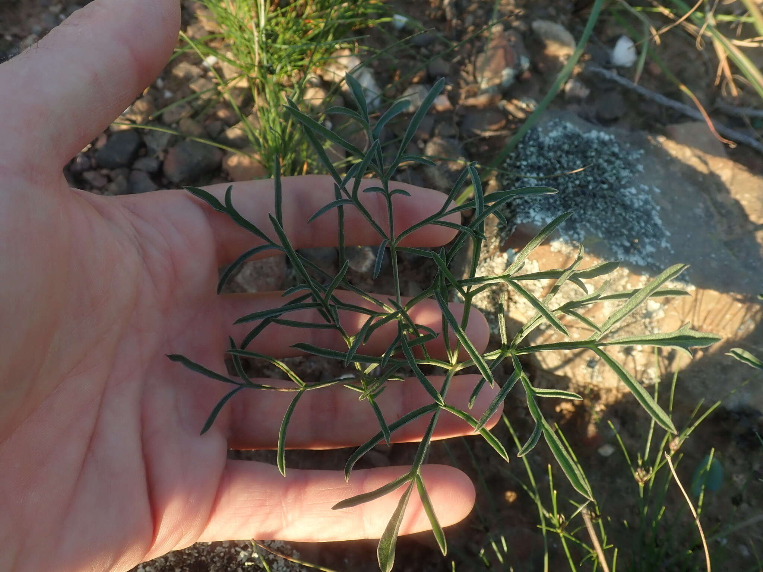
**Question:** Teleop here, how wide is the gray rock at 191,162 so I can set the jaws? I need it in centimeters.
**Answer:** It's about 1.6 cm across.

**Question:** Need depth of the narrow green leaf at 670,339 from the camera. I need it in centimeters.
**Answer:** That's 18.9 cm.

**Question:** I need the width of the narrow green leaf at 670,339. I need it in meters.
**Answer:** Close to 0.004 m.

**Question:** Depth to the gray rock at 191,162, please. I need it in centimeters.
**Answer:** It's about 30.1 cm away.

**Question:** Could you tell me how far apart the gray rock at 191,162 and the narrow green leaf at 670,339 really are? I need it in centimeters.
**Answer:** My estimate is 18.6 cm.

